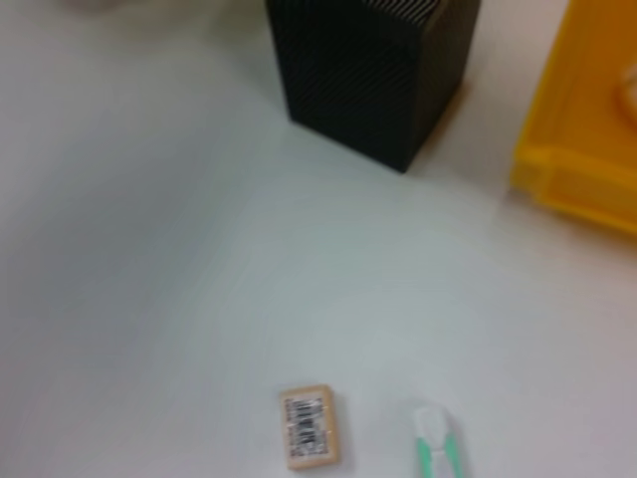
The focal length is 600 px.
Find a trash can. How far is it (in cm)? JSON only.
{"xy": [587, 130], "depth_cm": 31.5}
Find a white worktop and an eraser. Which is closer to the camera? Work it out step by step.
White worktop: at (180, 250), depth: about 30.3 cm
Eraser: at (310, 427), depth: about 25.5 cm
Comparison: 25.5 < 30.3
Answer: eraser
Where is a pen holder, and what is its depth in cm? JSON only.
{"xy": [368, 70], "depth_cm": 25.2}
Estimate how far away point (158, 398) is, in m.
0.28
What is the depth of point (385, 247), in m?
0.30
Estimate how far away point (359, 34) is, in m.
0.23
